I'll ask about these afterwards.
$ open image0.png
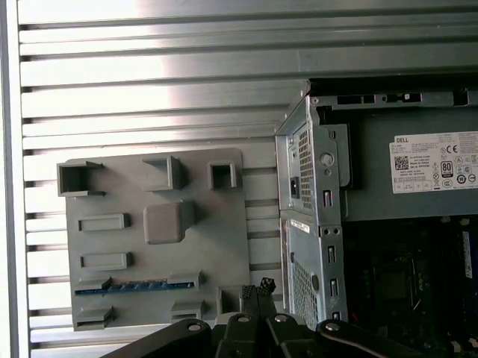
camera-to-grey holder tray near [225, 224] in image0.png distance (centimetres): 36.4
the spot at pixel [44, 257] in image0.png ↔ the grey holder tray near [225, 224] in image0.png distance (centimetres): 22.8
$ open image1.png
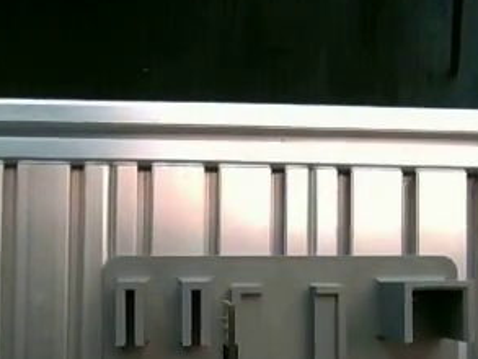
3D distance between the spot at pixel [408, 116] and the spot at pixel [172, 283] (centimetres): 17.3
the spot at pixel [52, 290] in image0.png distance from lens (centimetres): 36.2
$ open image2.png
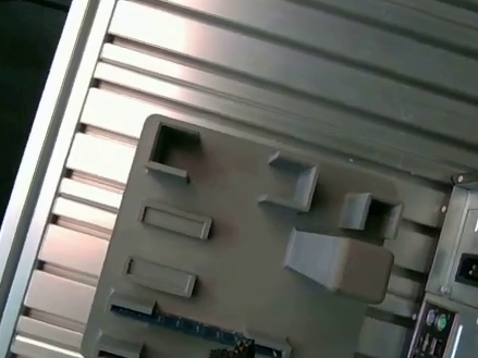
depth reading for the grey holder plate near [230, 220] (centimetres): 35.4
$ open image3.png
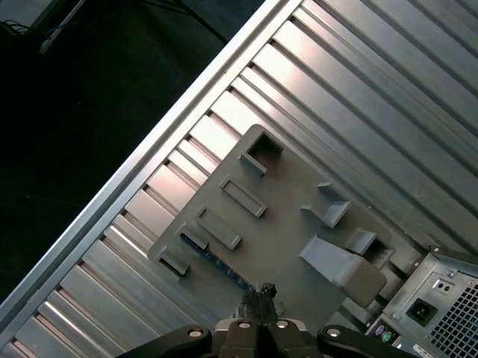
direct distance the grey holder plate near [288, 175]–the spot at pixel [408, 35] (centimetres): 23.6
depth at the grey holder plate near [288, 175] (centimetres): 35.5
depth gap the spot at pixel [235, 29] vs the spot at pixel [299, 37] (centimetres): 83.8
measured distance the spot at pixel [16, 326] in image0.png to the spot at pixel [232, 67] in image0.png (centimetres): 42.0
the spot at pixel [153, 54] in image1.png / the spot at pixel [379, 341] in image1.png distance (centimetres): 94.2
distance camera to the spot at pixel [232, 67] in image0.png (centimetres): 37.5
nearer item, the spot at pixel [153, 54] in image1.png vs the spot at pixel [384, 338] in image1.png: spot at pixel [384, 338] in image1.png
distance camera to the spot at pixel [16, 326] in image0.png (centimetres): 36.1
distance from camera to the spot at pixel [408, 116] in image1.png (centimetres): 40.4
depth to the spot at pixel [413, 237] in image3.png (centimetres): 36.1
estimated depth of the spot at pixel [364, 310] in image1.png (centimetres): 37.8
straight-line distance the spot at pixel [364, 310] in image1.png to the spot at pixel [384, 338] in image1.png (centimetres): 2.0
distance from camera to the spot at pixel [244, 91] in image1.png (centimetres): 123.8
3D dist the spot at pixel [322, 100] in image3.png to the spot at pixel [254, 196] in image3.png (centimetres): 14.8
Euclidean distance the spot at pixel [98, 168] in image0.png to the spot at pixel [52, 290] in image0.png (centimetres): 16.2
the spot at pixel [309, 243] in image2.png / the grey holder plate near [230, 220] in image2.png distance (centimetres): 8.0
